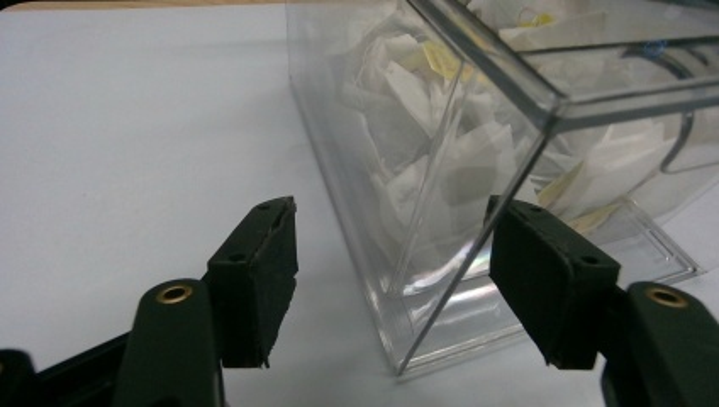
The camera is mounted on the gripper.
What's the range from the camera to the spot at (409, 365)?
Answer: 13 cm
What's the range from the camera to the spot at (692, 97)?
Answer: 5 cm
What's the range from the camera to the spot at (180, 90)?
Answer: 22 cm
